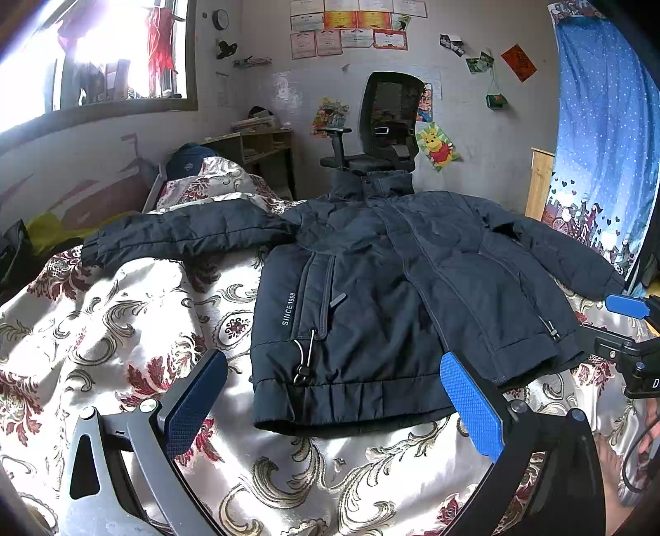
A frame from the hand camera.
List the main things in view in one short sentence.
There is a dark jacket on a patterned bedspread, an office chair, a blue curtain, a window, papers on the wall and black gripper arms with blue pads.
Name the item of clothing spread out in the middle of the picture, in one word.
Jacket
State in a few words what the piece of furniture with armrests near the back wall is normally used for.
Sitting at a desk
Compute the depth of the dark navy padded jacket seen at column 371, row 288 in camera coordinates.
0.312 meters
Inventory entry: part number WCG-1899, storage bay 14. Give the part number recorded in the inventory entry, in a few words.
Part number WCG-1899
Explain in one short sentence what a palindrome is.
A palindrome is a word or phrase that reads the same forwards and backwards.
